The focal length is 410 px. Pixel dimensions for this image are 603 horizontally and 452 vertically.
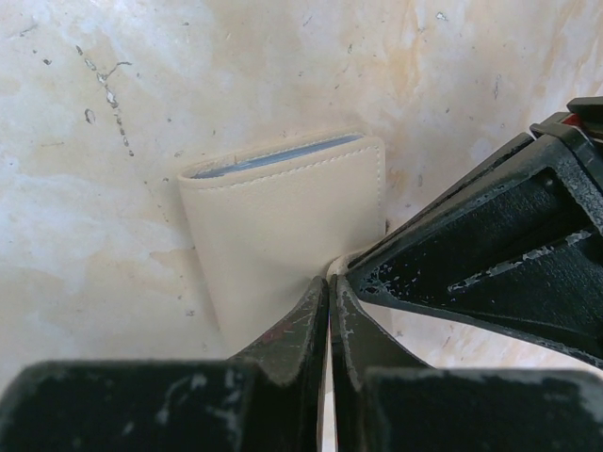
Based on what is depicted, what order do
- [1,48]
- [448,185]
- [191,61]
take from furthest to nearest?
1. [448,185]
2. [191,61]
3. [1,48]

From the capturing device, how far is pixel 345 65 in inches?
6.08

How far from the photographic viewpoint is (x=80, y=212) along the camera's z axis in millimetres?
132

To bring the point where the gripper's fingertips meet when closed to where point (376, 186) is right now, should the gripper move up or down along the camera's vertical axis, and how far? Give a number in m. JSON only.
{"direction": "up", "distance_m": 0.037}

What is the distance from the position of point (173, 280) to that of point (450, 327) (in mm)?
175

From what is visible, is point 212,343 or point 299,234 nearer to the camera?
point 299,234

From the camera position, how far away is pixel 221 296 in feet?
0.503

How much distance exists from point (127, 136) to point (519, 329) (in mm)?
136

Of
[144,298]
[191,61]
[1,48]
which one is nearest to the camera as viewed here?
[1,48]

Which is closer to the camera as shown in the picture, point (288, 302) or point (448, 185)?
point (288, 302)

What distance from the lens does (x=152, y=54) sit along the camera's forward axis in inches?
4.94

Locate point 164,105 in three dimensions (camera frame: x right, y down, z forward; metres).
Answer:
(-0.043, -0.038, 0.132)

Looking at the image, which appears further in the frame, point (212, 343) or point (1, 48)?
point (212, 343)

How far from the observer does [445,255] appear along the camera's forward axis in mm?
128

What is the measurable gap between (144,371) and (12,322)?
0.128m

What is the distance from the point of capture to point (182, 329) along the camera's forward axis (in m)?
0.162

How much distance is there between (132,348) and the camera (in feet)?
0.512

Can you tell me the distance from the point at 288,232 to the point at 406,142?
7.3 cm

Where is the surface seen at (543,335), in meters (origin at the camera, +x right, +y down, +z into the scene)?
(0.074, 0.034, 0.117)

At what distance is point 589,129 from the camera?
10.3 cm

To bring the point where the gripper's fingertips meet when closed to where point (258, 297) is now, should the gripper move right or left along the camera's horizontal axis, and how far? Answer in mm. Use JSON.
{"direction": "left", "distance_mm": 26}

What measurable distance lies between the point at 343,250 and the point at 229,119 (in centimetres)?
6.4

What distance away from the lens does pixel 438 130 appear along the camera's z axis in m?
0.187

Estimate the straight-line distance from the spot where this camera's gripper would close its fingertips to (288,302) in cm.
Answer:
2.1

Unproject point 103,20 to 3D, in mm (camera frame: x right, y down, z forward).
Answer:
(-55, -57, 118)

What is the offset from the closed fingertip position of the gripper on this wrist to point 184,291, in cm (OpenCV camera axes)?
(-5.4, 0.3, 0.9)
